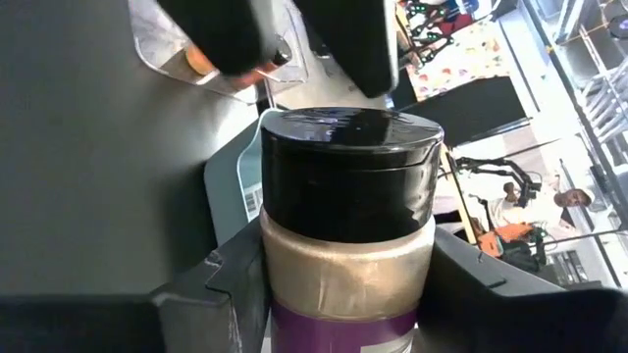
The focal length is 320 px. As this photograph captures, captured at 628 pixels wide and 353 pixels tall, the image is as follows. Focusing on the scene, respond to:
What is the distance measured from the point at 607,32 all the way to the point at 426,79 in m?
2.01

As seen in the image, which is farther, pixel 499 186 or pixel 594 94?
pixel 594 94

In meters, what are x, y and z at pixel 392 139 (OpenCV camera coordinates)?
(0.017, -0.008, 0.070)

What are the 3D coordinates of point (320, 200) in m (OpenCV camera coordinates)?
(0.002, 0.006, 0.070)

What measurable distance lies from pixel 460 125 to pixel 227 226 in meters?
4.79

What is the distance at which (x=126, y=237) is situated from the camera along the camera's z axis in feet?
1.01

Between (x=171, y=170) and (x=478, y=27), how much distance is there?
503.2 cm

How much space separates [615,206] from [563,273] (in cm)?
86.8

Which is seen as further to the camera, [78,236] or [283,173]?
[78,236]

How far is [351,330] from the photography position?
7.6 centimetres

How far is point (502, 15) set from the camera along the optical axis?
419.6cm

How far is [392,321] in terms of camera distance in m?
0.08

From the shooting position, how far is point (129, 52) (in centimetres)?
38.4

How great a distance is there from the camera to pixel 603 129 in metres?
3.58

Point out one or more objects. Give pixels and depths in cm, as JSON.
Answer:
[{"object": "black-lidded jar", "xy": [345, 212], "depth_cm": 6.9}]

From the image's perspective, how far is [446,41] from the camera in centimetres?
434.4

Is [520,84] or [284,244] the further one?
[520,84]

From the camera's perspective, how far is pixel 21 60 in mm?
285
